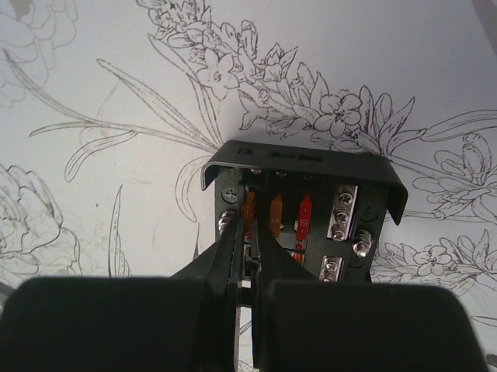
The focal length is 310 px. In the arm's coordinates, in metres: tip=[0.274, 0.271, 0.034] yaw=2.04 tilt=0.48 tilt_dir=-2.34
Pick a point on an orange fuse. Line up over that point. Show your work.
Orange fuse: pixel (276, 204)
Where the gripper would land: (249, 197)
Error right in the image ≈ 0.019 m
Error up in the image ≈ 0.013 m, ignoring height (the point only appears below the landing spot because of the viewpoint)
Image right, in the arm's axes = (cos(yaw), sin(yaw)) = (cos(2.04), sin(2.04)) = (-0.452, 0.892)
Image up, in the arm's axes = (-sin(yaw), cos(yaw)) = (-0.892, -0.452)
Move = error right × image right + error up × image up = 0.019 × (-0.452, 0.892) + 0.013 × (-0.892, -0.452) = (-0.020, 0.011) m
Goal = tip + move = (0.274, 0.271) + (-0.020, 0.011) = (0.254, 0.282) m
Length of the move = √((-0.020)² + 0.011²) = 0.023 m
Lined up already (within 0.02 m)? 0.023 ≥ 0.02, so no
